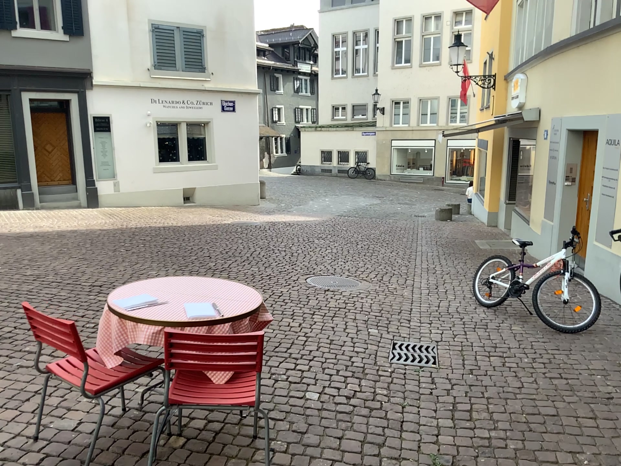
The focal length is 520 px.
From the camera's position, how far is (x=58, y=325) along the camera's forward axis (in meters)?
2.38

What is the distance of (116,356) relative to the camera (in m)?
2.51

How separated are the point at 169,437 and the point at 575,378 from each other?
2.84 meters

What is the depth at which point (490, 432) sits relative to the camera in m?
2.95

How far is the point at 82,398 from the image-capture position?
10.1ft

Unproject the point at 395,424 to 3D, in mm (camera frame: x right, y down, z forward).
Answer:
(527, 1121, 3027)

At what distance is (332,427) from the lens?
9.73 feet

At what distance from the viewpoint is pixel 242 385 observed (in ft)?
7.64

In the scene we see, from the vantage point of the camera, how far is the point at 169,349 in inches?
87.3

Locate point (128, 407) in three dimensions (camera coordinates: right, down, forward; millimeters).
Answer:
(-1041, 1027, 3045)

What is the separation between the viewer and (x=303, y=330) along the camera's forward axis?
15.4ft

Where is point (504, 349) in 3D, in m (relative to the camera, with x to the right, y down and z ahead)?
(1.68, 0.98, 4.35)

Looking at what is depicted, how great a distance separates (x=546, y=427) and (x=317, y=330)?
7.07ft

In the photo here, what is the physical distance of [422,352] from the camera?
14.0 feet
